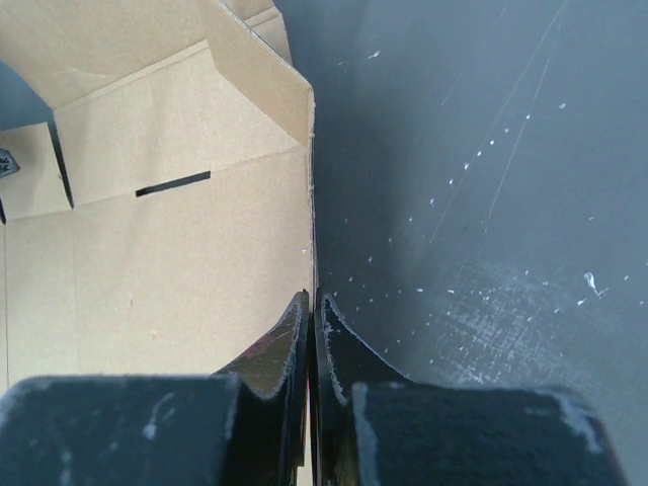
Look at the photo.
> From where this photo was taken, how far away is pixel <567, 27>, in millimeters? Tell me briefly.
Pixel <567, 27> has a depth from the camera of 191 mm.
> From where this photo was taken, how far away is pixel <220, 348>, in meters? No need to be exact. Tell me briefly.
The distance between the lens and pixel <220, 348> is 0.22 m.
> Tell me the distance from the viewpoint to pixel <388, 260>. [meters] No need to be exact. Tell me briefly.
The depth of pixel <388, 260> is 0.21 m.
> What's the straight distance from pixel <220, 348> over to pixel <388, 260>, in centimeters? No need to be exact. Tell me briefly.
Pixel <220, 348> and pixel <388, 260> are 11 cm apart.
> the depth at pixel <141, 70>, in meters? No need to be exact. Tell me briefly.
Pixel <141, 70> has a depth from the camera of 0.24 m.
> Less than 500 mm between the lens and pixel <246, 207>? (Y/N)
Y
